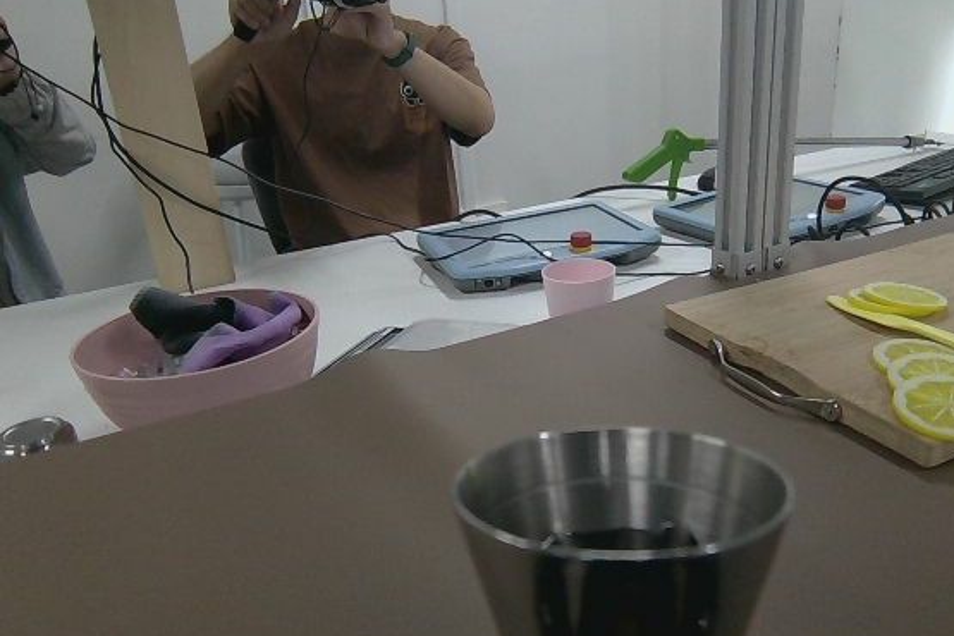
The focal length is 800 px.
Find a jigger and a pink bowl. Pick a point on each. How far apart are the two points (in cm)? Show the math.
Jigger: pixel (636, 592), depth ≈ 14.9 cm
Pink bowl: pixel (131, 401), depth ≈ 59.3 cm
Gap across the image ≈ 32.8 cm
Depth gap = 59.3 - 14.9 = 44.4 cm
Straight-line distance = √(gap across the image² + depth gap²) = √(32.8² + 44.4²) = 55.2 cm
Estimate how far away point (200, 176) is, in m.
1.020
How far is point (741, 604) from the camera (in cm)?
16.5
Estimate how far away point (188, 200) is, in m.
1.018
